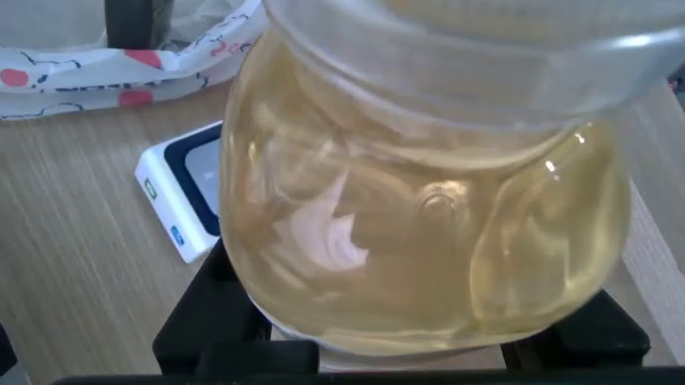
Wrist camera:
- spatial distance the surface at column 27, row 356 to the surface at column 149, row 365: 7.5 cm
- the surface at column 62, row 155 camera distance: 27.7 cm
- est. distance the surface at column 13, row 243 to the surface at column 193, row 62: 18.4 cm
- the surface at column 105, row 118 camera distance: 30.3 cm
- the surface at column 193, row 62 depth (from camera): 27.8 cm
